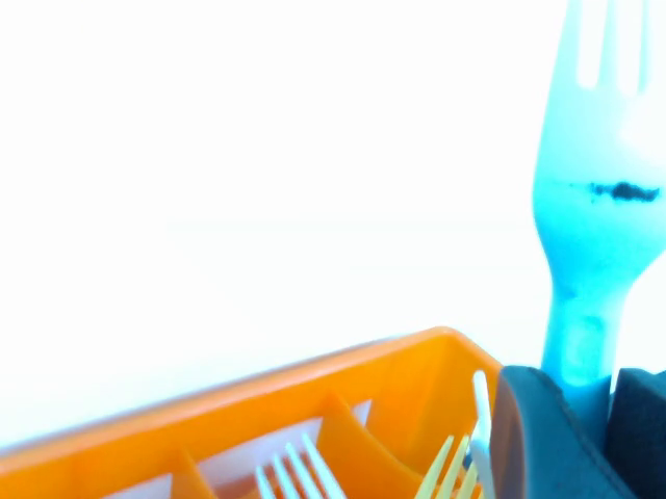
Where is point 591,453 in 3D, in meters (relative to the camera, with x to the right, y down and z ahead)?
(0.034, 0.025, 0.082)

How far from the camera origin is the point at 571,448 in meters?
0.084

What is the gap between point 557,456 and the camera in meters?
0.082

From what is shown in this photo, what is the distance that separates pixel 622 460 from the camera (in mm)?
104

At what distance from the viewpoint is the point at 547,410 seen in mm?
93

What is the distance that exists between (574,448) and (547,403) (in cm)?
1.2

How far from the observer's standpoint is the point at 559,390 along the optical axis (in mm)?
101

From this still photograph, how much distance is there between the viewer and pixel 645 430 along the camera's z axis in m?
0.097

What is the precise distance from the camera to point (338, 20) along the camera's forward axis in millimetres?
223

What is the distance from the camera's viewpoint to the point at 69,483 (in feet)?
0.692

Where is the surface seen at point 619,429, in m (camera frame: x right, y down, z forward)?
(0.048, 0.029, 0.105)
